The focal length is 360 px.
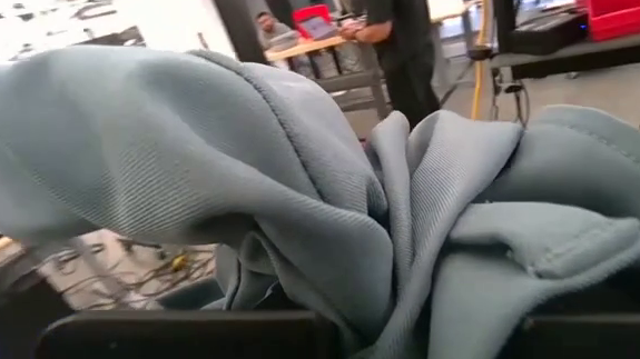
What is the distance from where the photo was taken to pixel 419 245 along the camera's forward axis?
0.244 ft

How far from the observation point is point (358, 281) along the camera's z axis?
0.07 meters

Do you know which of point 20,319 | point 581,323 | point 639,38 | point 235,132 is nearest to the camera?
point 581,323

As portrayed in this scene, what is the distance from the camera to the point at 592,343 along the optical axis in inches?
1.36

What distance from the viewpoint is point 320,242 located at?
0.07 meters

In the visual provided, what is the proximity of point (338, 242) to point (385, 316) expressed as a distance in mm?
18

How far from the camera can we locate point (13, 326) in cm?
193.8

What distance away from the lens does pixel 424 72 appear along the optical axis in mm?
2097

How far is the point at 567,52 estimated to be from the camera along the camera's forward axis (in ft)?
2.57

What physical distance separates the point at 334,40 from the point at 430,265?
2.73 m

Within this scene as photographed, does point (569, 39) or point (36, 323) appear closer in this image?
point (569, 39)

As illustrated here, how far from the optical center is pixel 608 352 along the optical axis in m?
0.04

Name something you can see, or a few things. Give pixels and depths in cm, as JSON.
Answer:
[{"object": "grey-green garment", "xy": [423, 295], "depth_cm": 6.6}]

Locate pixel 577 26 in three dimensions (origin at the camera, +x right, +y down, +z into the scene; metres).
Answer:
(0.584, -0.349, 0.782)

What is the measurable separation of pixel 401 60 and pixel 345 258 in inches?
84.99

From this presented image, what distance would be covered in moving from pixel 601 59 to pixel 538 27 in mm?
152

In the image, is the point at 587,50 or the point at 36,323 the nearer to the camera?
the point at 587,50

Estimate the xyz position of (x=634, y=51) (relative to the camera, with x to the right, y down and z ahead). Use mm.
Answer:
(650, -264, 706)
